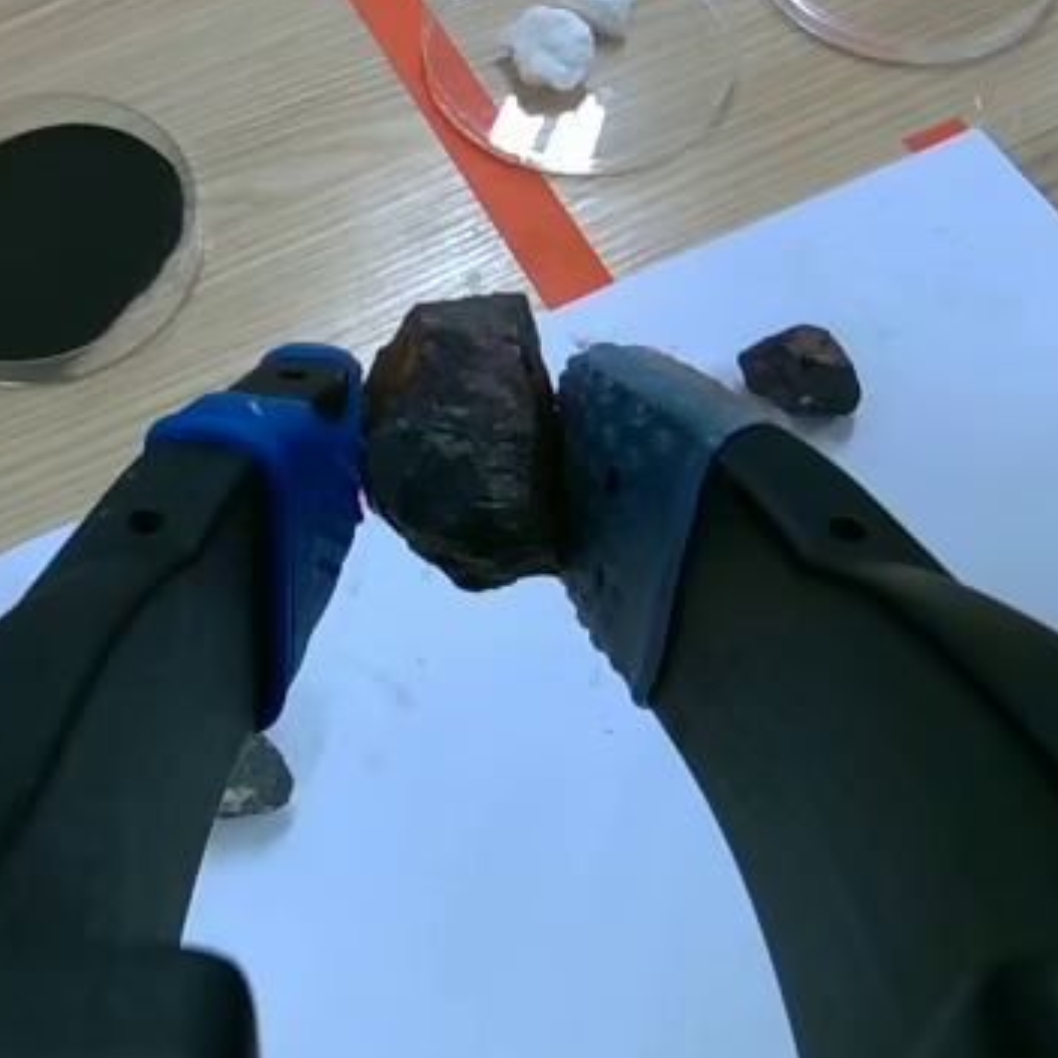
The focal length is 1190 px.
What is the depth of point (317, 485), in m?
0.125
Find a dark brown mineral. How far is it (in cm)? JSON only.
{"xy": [467, 440], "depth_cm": 13.1}
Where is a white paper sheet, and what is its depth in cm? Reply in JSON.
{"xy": [1035, 461], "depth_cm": 28.6}
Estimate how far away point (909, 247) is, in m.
0.316
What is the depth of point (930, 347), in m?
0.302
